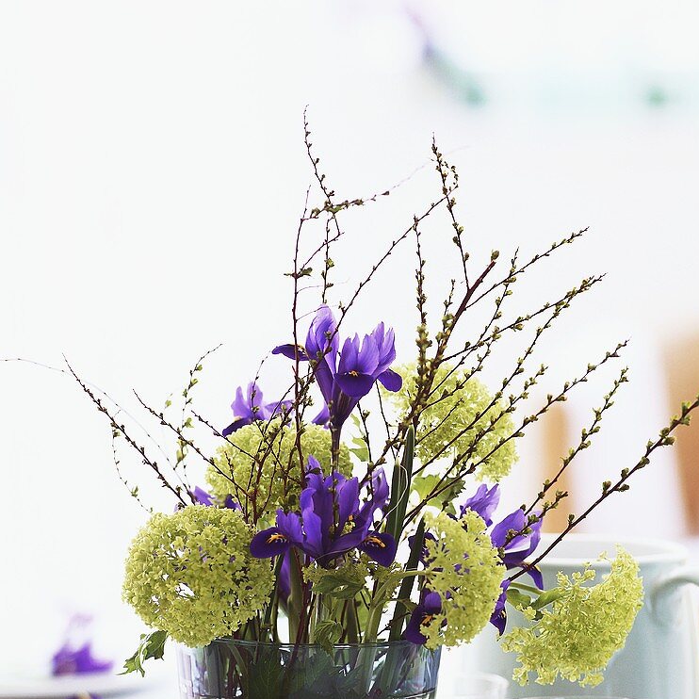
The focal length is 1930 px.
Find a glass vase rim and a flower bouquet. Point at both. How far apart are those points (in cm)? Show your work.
Glass vase rim: at (303, 645), depth: about 80.5 cm
Flower bouquet: at (354, 561), depth: about 80.2 cm
Gap across the image: about 4.1 cm
Depth gap = 80.5 - 80.2 = 0.3 cm
Straight-line distance = sqrt(gap across the image^2 + depth gap^2) = sqrt(4.1^2 + 0.3^2) = 4.1 cm
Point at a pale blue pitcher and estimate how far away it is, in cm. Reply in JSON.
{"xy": [654, 655], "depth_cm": 93.8}
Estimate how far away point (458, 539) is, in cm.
77.6
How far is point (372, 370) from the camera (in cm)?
80.8
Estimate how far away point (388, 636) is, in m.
0.823
